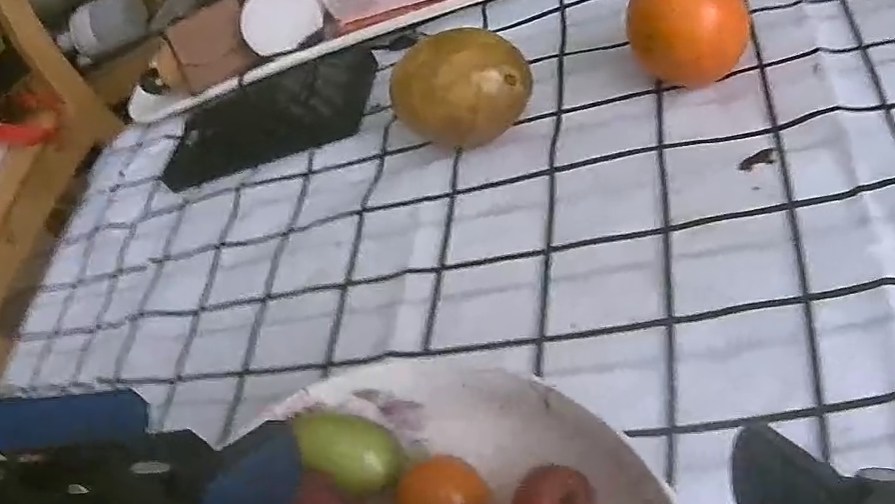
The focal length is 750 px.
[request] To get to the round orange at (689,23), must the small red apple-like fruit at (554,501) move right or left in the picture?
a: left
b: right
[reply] b
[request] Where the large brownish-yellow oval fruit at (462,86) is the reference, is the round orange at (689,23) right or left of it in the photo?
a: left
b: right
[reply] b
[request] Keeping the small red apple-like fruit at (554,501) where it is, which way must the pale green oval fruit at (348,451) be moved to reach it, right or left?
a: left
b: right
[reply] b
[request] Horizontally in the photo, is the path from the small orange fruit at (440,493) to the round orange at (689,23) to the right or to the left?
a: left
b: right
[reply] b
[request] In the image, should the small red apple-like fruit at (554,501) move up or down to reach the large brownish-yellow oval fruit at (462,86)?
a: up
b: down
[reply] a
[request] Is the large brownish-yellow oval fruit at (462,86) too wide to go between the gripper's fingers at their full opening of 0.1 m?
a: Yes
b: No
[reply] b
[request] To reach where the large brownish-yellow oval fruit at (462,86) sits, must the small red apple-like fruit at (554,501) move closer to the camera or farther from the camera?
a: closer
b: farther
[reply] b
